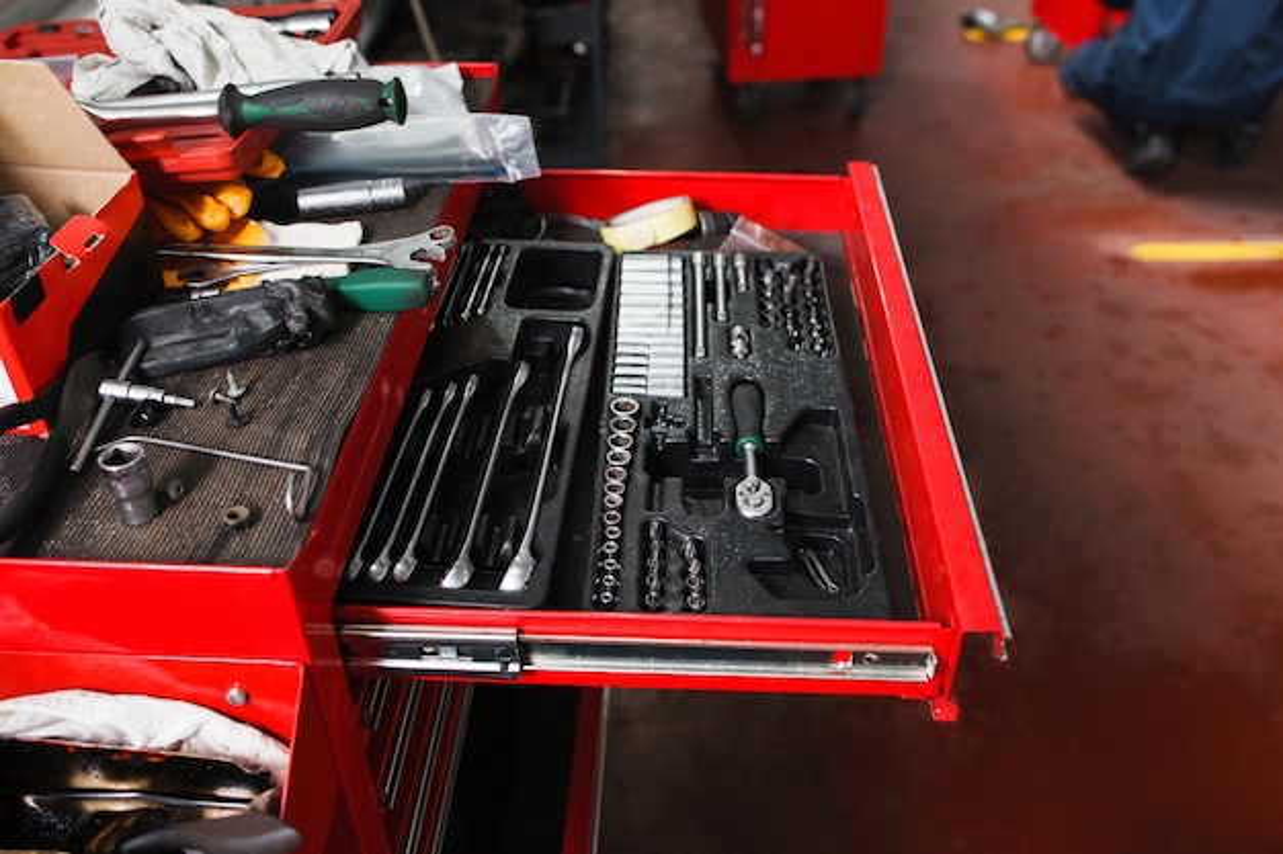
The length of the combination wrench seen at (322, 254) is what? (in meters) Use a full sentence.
Along its longest axis, the combination wrench seen at (322, 254) measures 0.23m.

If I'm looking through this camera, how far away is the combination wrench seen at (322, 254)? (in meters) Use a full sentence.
From the look of it, the combination wrench seen at (322, 254) is 1.24m from the camera.

